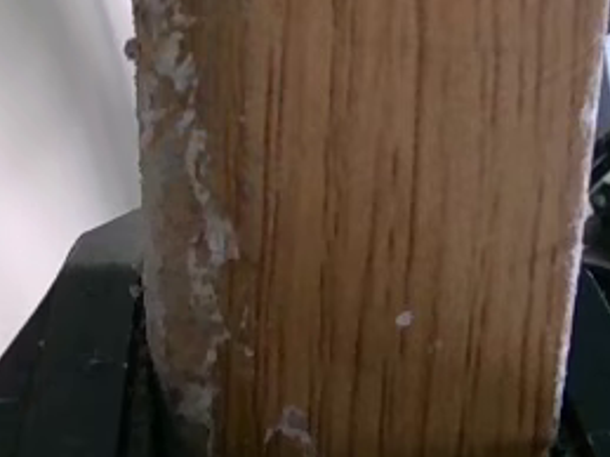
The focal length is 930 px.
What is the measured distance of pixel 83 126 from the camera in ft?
0.830

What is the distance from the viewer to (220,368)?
2.48 inches

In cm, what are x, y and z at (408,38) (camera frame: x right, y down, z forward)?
(0.6, -1.2, 5.7)

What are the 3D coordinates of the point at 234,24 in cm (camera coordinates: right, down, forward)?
(-0.4, -1.3, 5.6)

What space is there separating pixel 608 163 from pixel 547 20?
0.982 ft

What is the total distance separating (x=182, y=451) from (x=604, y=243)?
30.1cm

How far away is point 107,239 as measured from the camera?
87mm

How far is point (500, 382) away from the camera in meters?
0.064

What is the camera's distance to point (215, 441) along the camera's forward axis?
65mm

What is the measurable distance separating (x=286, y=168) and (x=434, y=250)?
11mm

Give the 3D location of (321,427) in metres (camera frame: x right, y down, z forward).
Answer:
(0.001, 0.013, 0.064)

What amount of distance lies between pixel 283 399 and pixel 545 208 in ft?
0.069

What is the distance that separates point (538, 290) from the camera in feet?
0.207

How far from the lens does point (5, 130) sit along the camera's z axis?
0.676 ft

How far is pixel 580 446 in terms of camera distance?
66 mm

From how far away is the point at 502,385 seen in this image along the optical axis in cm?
6.4

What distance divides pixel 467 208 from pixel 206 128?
0.017 m
